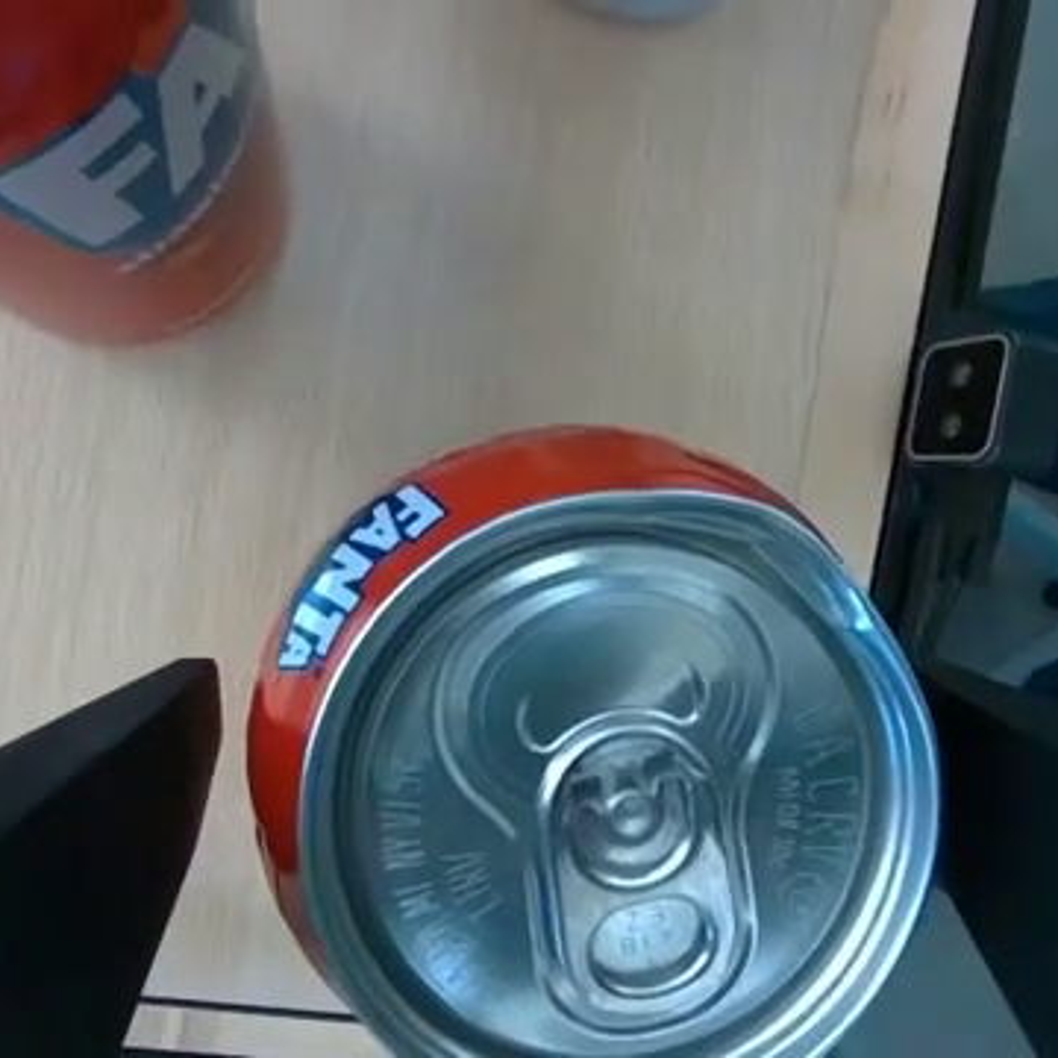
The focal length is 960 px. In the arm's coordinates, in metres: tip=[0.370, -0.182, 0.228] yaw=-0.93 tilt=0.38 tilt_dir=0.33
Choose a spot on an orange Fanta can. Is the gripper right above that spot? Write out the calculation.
Orange Fanta can: pixel (601, 747)
Spot straight below the gripper: (561, 702)
Error right in the picture ≈ -0.002 m
Error up in the picture ≈ 0.000 m
Picture right, in the arm's axes = (cos(yaw), sin(yaw)) = (cos(-0.93), sin(-0.93)) = (0.598, -0.802)
Picture up, in the arm's axes = (-sin(yaw), cos(yaw)) = (0.802, 0.598)
Move = error right · picture right + error up · picture up = -0.002 · (0.598, -0.802) + 0.000 · (0.802, 0.598) = (-0.001, 0.002) m
Goal = tip + move = (0.370, -0.182) + (-0.001, 0.002) = (0.369, -0.180) m
Distance to move = √((-0.001)² + 0.002²) = 0.002 m
Lined up (within 0.02 m)? 0.002 < 0.02, so yes
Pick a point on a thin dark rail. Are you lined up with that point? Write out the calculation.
Thin dark rail: pixel (968, 236)
Spot straight below the gripper: (561, 702)
Error right in the picture ≈ 0.211 m
Error up in the picture ≈ 0.139 m
Picture right, in the arm's axes = (cos(yaw), sin(yaw)) = (cos(-0.93), sin(-0.93)) = (0.598, -0.802)
Picture up, in the arm's axes = (-sin(yaw), cos(yaw)) = (0.802, 0.598)
Move = error right · picture right + error up · picture up = 0.211 · (0.598, -0.802) + 0.139 · (0.802, 0.598) = (0.238, -0.086) m
Goal = tip + move = (0.370, -0.182) + (0.238, -0.086) = (0.608, -0.268) m
Distance to move = √(0.238² + (-0.086)²) = 0.253 m
Lined up (within 0.02 m)? 0.253 ≥ 0.02, so no
